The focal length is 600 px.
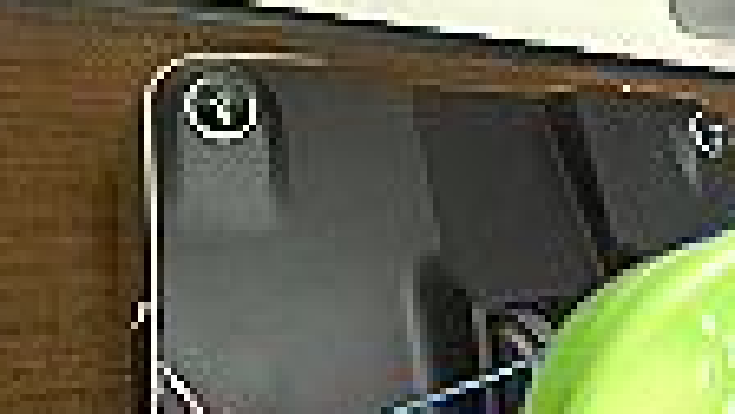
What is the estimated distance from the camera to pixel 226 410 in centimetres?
41.3

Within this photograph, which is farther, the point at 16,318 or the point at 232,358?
the point at 16,318

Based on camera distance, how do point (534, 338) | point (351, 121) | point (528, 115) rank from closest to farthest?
point (534, 338), point (351, 121), point (528, 115)

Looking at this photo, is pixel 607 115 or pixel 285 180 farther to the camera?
pixel 607 115

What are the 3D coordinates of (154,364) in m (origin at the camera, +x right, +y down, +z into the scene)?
(-0.145, 0.108, 0.417)

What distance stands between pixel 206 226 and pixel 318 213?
86mm

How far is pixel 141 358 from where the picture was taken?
1.441 ft

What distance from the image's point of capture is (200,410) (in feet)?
1.340

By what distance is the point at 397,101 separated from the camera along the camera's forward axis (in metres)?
0.551

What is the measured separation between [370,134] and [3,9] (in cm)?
47.3

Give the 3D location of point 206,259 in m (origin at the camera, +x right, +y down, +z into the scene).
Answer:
(-0.118, 0.039, 0.452)

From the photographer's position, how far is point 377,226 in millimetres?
496

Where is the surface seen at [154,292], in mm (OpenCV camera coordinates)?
(-149, 60, 429)

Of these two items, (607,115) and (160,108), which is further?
(607,115)

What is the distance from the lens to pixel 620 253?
581mm

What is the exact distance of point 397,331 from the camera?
464 mm

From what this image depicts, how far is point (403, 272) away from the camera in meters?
0.486

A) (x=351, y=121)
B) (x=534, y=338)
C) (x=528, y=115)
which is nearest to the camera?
(x=534, y=338)

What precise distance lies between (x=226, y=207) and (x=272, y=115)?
0.091 m

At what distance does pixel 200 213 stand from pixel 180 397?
0.135 meters

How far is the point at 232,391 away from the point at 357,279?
12.4 cm

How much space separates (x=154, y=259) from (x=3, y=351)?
24.5 cm

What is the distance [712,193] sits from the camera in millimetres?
653
